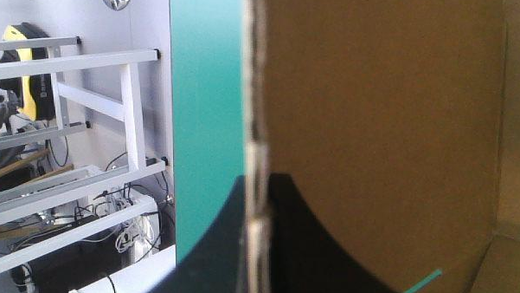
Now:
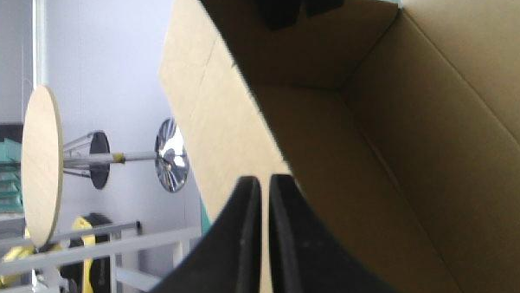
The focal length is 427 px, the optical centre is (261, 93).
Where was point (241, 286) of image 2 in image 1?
on the gripper
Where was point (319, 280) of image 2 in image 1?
on the gripper
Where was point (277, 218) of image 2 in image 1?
on the gripper
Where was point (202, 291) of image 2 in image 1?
on the gripper
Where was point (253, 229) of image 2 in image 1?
on the gripper
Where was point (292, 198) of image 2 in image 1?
on the gripper
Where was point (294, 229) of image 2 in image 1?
on the gripper
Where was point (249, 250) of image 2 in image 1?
on the gripper
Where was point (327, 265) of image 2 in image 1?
on the gripper
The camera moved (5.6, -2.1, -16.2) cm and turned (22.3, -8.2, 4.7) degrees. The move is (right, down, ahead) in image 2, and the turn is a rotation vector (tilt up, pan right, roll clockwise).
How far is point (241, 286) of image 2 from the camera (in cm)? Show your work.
Same point in image 1: it moves with the camera, so can't triangulate
Depth by eye ≈ 6.8 cm
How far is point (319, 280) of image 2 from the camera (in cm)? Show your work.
Same point in image 1: it moves with the camera, so can't triangulate
Depth by eye ≈ 6.9 cm
